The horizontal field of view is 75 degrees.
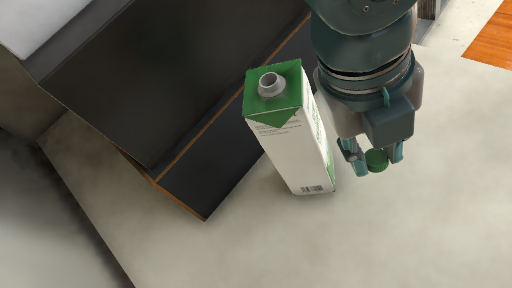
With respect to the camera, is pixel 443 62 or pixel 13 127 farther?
pixel 13 127

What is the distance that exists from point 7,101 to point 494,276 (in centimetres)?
100.7

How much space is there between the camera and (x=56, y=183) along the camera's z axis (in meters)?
0.77

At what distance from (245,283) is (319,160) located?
0.21 m

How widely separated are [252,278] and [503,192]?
14.07 inches

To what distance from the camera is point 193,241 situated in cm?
55.3

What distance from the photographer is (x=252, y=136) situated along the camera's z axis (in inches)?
21.64

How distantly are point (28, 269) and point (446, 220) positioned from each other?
1.755ft

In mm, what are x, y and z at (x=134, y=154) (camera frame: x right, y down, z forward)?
(-156, 13, 425)

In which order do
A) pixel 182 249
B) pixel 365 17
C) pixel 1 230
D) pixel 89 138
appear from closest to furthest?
pixel 365 17, pixel 1 230, pixel 182 249, pixel 89 138

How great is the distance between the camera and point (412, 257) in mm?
429

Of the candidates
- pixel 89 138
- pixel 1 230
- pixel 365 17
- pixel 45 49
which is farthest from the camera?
pixel 89 138

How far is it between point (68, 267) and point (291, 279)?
12.78 inches

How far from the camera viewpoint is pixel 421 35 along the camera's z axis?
5.197 ft

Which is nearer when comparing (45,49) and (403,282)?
(45,49)

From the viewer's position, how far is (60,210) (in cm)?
64.8

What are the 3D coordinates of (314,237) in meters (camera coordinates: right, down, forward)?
(0.086, 0.137, 0.486)

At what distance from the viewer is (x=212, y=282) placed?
1.655ft

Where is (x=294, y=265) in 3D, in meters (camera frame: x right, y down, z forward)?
(0.055, 0.174, 0.475)

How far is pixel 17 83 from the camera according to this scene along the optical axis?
31.54 inches

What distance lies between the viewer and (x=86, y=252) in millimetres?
574

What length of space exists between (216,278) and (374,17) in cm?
44.6

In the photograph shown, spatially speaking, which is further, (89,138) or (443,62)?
(89,138)
